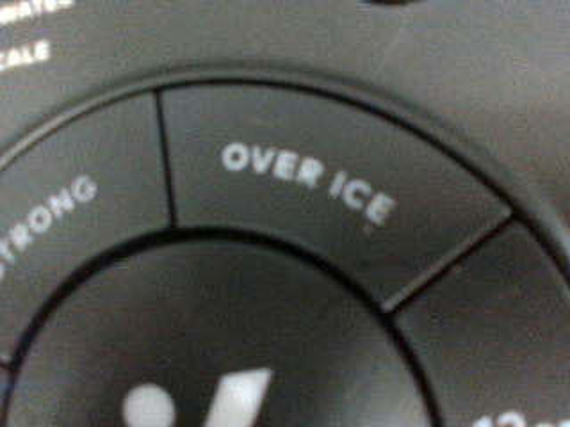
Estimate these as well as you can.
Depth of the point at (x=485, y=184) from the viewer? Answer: 4.4 cm
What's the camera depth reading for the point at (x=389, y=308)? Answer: 4.5 cm
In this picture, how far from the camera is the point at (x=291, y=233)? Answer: 4.7 cm
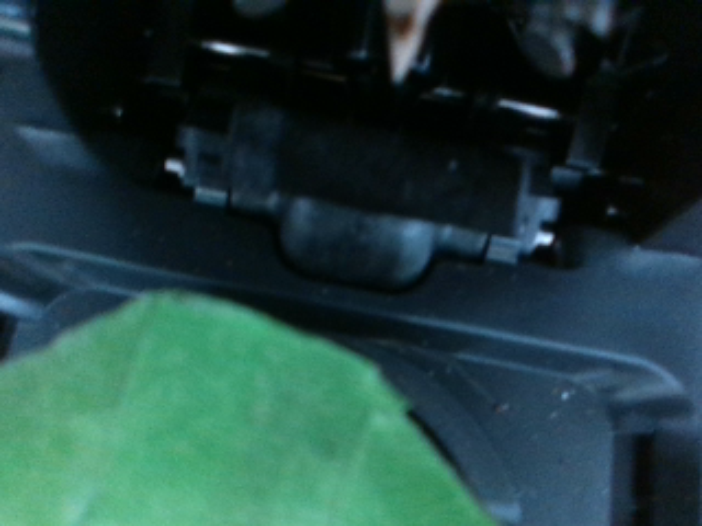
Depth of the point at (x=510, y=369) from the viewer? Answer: 10.3 cm
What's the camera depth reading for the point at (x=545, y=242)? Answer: 10.4 cm
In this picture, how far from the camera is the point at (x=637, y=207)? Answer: 10.5 cm
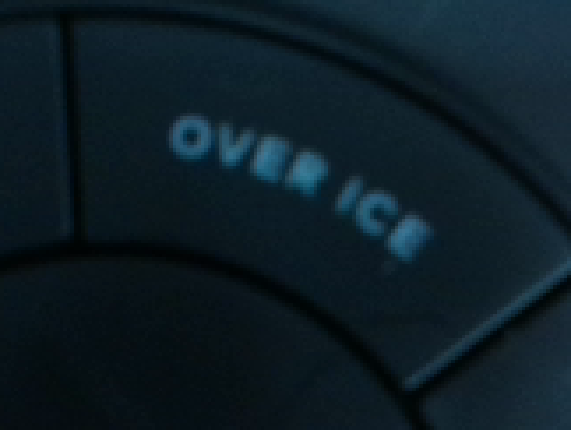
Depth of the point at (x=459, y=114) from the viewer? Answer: 6.2 cm
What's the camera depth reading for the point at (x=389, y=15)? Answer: 6.3 cm
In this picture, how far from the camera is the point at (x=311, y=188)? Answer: 6.1 cm
